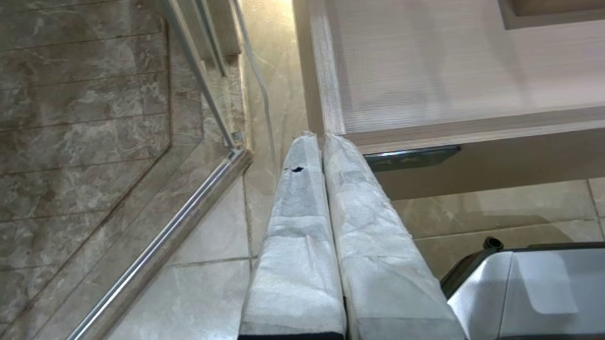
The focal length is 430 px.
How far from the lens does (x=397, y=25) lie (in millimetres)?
510

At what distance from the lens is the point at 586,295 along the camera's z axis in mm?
459

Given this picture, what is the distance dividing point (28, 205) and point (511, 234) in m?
0.778

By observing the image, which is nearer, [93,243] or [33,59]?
[93,243]

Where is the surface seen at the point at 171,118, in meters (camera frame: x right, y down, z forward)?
(-0.227, -0.089, 0.726)

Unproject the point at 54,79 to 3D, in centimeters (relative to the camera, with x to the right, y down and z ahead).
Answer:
(-43.9, -15.9, 73.0)

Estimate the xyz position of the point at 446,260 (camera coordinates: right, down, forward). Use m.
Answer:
(0.227, 0.143, 0.692)

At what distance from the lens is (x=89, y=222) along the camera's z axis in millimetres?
664

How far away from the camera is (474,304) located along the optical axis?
1.483 ft

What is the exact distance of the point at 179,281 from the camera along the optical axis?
66.6 cm

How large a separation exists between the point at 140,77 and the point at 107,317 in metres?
0.401

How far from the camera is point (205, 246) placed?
0.682 meters

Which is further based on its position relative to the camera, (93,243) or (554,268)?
(93,243)

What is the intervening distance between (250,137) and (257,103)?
6.6 cm

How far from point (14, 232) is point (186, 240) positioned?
26.8cm

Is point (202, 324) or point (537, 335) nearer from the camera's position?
point (537, 335)

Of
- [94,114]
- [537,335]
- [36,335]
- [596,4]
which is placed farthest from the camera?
[94,114]

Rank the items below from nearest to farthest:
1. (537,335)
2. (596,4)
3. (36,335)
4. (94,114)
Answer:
(537,335) < (596,4) < (36,335) < (94,114)

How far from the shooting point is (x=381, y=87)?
49.3cm

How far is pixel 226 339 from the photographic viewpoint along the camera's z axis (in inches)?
25.59

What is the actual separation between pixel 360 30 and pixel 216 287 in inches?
17.14

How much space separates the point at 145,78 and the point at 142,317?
1.314ft

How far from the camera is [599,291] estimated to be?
460mm
